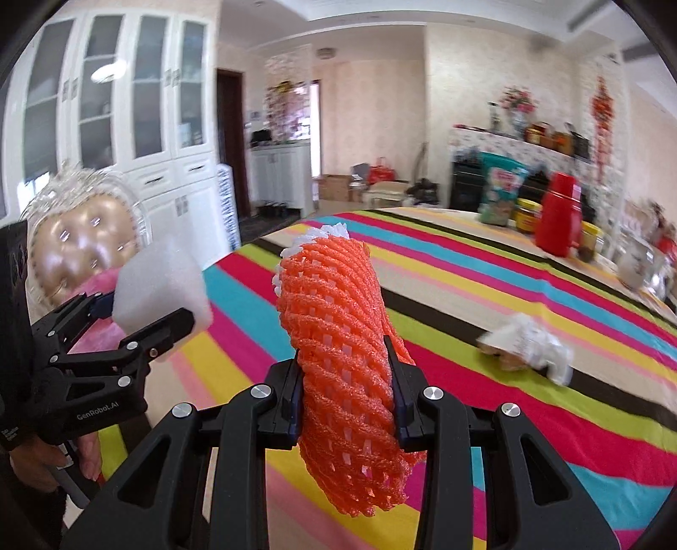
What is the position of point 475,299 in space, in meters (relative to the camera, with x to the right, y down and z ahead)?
(0.224, 0.033, 0.395)

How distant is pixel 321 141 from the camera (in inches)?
158.49

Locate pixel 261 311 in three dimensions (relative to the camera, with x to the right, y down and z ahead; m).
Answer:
(-0.117, 0.047, 0.374)

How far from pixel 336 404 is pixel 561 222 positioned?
78.4cm

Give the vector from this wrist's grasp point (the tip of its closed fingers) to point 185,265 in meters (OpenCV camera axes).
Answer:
(-0.106, -0.046, 0.025)

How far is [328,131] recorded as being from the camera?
390.4cm

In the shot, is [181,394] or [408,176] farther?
[408,176]

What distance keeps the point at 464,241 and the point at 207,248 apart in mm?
1918

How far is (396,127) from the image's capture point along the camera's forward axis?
3.458 m

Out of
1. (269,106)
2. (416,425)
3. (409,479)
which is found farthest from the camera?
(269,106)

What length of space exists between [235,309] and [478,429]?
1.229 ft

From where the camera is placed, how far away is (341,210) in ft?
11.763

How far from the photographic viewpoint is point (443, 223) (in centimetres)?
73.0

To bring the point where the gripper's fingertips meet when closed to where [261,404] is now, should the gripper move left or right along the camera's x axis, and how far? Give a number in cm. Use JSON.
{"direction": "left", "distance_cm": 2.5}

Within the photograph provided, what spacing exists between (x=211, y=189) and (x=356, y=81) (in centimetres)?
312.7

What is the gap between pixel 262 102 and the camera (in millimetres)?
2982

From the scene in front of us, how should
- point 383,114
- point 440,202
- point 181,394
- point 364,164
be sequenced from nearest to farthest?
point 181,394
point 440,202
point 383,114
point 364,164

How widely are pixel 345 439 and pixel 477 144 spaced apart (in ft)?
8.325

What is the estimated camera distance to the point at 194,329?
0.505 feet

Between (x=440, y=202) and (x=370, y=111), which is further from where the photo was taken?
(x=370, y=111)

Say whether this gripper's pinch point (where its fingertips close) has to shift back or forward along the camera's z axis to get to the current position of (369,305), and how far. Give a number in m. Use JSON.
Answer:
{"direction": "back", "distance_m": 0.019}

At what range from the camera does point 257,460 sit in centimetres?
5.1

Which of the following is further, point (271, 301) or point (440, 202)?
point (440, 202)

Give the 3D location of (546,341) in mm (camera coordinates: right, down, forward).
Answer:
(255, 77, 244)

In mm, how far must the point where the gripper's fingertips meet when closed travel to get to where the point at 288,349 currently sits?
195

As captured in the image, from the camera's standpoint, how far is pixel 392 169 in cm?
381.0

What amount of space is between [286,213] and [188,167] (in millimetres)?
1897
